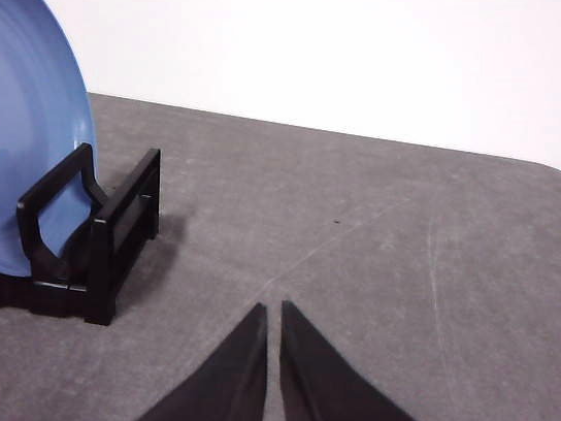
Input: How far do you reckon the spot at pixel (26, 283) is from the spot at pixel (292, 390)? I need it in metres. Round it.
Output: About 0.25 metres, straight-line.
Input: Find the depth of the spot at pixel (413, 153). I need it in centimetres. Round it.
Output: Roughly 70 centimetres from the viewpoint.
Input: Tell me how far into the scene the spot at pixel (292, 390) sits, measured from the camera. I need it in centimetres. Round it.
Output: Roughly 10 centimetres from the viewpoint.
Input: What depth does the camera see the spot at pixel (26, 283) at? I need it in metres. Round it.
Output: Maybe 0.29 metres.
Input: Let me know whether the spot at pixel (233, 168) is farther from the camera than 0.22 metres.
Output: yep
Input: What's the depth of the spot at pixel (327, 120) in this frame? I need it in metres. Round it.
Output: I'd say 0.73 metres.
